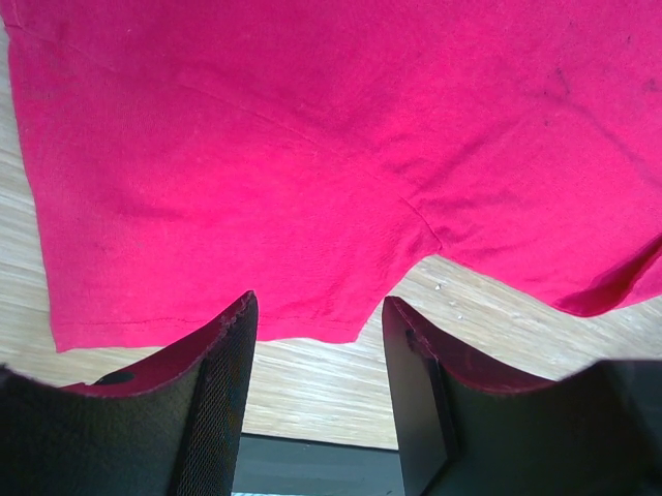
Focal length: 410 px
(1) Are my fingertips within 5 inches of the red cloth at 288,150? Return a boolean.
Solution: True
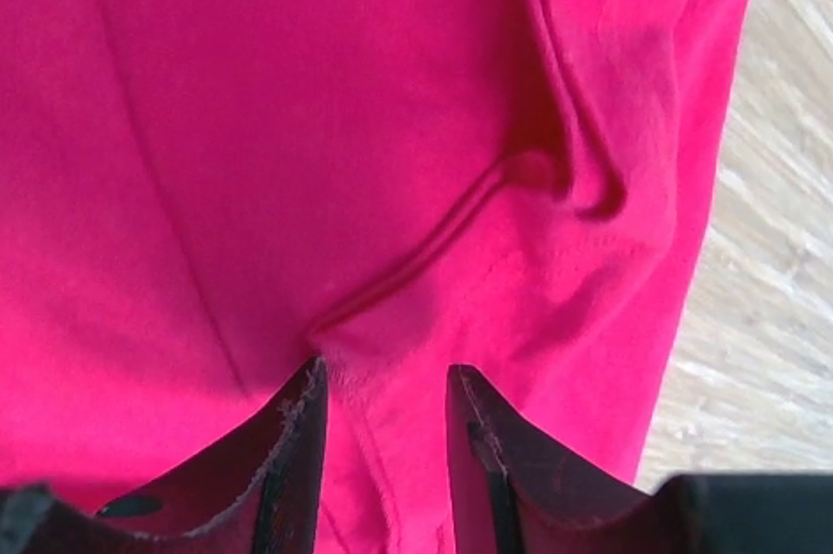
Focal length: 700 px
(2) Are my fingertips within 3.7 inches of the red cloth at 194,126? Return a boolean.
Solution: True
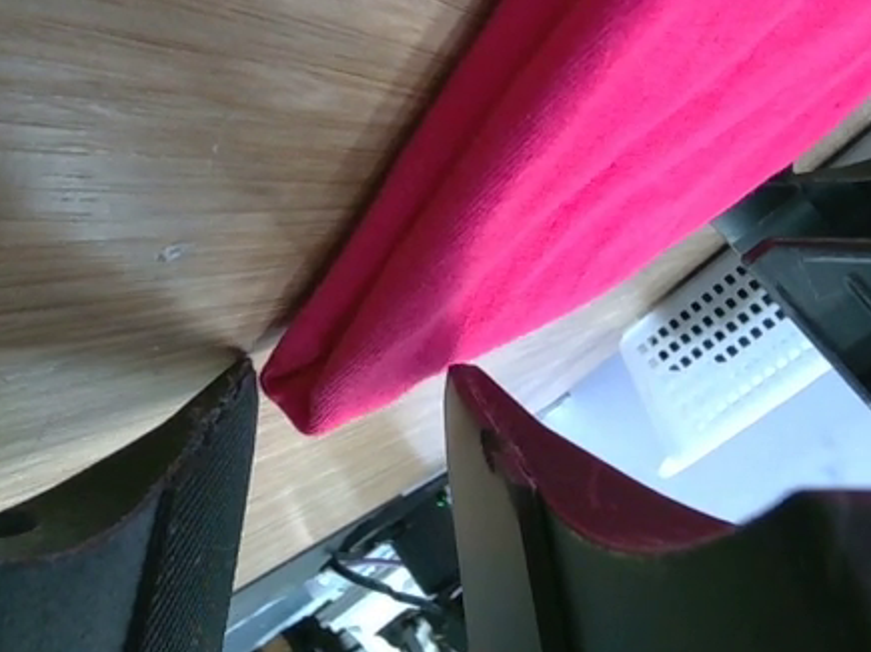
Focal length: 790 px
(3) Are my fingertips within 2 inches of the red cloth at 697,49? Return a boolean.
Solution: False
